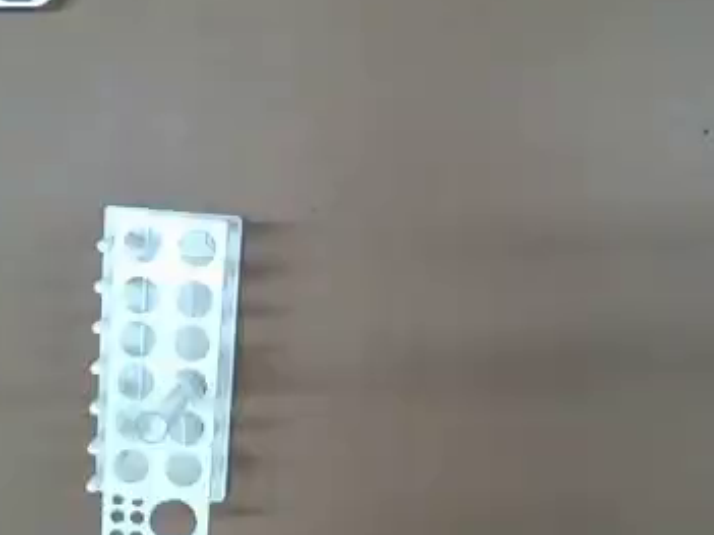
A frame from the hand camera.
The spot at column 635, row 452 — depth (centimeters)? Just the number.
61.6

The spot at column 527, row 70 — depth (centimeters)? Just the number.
58.4

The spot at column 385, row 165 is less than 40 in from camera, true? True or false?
True

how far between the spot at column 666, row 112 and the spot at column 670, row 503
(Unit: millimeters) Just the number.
307

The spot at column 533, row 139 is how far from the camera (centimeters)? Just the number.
58.9

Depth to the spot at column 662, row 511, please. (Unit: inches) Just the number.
24.5

